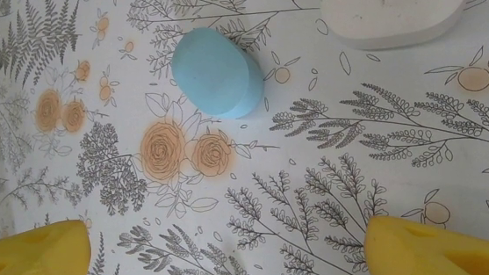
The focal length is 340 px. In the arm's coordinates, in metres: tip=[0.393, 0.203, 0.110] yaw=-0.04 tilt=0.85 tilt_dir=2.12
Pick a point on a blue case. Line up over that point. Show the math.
Blue case: at (216, 73)
Going straight down, the gripper lands at: (327, 211)
Offset right in the image ≈ -0.046 m
Offset up in the image ≈ 0.073 m
Image right, in the arm's axes = (cos(yaw), sin(yaw)) = (cos(-0.04), sin(-0.04)) = (0.999, -0.040)
Image up, in the arm's axes = (-sin(yaw), cos(yaw)) = (0.040, 0.999)
Move = offset right × image right + offset up × image up = -0.046 × (0.999, -0.040) + 0.073 × (0.040, 0.999) = (-0.043, 0.075) m
Target = tip + move = (0.393, 0.203) + (-0.043, 0.075) = (0.350, 0.278) m
Distance to move = √((-0.043)² + 0.075²) = 0.086 m
Already lined up (within 0.02 m)? 0.086 ≥ 0.02, so no
